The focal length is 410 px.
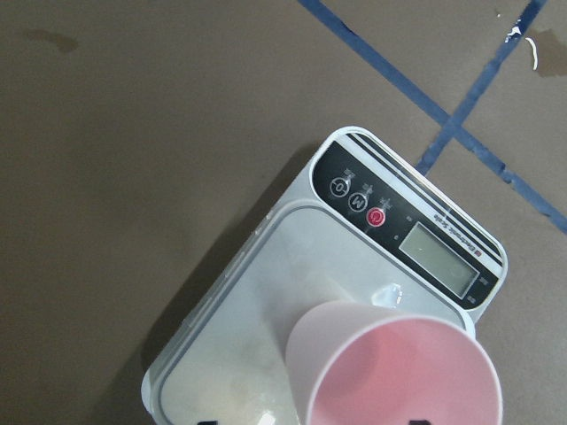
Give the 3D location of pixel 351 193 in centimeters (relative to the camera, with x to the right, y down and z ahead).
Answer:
(4.0, -1.3, 24.4)

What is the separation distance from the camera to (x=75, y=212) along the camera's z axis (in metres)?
0.237

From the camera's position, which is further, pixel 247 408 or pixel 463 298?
pixel 463 298

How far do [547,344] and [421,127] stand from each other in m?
0.182

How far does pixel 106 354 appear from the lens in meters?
0.240

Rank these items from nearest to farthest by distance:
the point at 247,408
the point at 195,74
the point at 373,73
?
1. the point at 247,408
2. the point at 195,74
3. the point at 373,73

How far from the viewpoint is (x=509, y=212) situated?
0.289 m

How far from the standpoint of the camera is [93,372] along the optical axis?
0.780 feet

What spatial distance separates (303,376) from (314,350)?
0.012m

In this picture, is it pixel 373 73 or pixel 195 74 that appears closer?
pixel 195 74

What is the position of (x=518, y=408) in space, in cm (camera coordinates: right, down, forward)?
(16.7, 13.8, 29.2)

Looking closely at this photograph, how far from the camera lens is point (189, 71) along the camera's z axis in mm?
248

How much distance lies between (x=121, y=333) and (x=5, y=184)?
106mm

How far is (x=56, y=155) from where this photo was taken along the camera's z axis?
0.235 m

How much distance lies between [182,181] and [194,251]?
0.042 metres

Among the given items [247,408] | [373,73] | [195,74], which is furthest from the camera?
[373,73]

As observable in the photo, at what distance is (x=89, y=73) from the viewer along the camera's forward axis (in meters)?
0.239

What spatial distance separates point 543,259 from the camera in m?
0.294

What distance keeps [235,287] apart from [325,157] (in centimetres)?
9.1

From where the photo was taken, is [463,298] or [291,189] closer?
[291,189]

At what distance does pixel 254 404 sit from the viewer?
226 mm

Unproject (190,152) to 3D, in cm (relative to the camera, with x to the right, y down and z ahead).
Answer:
(-5.7, -3.8, 24.8)

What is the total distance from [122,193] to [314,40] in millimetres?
152
